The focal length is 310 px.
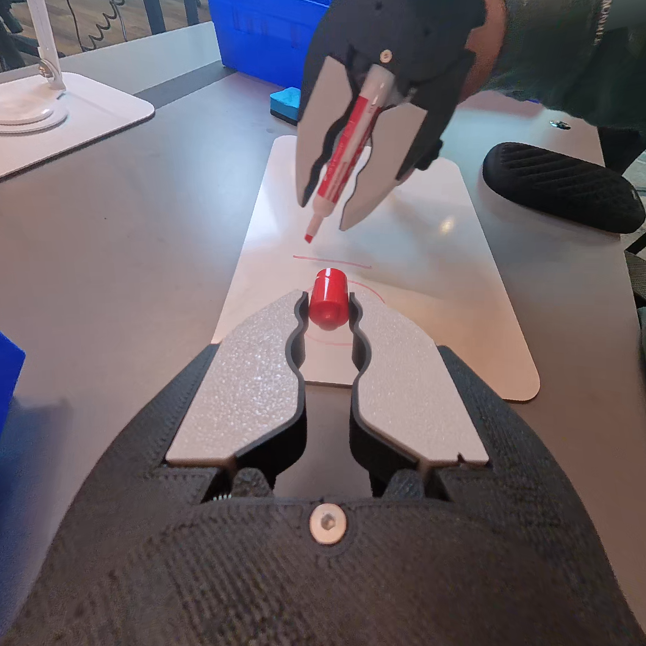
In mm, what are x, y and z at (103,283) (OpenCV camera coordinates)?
(-159, -29, 225)

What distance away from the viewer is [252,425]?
0.233 feet

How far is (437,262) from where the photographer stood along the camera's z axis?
0.27m

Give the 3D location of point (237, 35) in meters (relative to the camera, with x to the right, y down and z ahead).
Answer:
(-0.122, -0.417, 0.433)

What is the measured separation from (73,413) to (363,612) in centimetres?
19.6

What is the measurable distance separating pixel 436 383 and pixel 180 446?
0.209 feet

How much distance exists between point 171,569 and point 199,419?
3.0 cm

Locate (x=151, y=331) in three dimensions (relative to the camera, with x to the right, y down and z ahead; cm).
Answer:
(-11.4, 0.5, 20.8)

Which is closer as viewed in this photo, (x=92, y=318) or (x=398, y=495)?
(x=398, y=495)

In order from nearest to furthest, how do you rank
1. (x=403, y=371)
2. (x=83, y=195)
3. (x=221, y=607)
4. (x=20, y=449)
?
(x=221, y=607), (x=403, y=371), (x=20, y=449), (x=83, y=195)

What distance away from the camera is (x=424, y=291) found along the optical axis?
0.25 meters

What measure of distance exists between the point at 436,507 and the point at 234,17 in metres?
0.60

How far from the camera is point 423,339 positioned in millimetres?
98

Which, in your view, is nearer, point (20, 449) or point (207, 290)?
point (20, 449)

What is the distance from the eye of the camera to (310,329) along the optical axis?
22.0cm

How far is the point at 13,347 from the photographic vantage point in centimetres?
15.6

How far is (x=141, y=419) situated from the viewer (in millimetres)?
73

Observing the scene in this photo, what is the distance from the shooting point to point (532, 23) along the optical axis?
18.8 cm

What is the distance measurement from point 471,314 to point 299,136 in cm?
18.7

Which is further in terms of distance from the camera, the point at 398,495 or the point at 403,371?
the point at 403,371

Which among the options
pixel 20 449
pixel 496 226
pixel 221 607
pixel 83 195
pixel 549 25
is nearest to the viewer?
pixel 221 607

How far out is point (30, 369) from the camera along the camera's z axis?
0.19 m

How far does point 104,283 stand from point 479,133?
521 mm
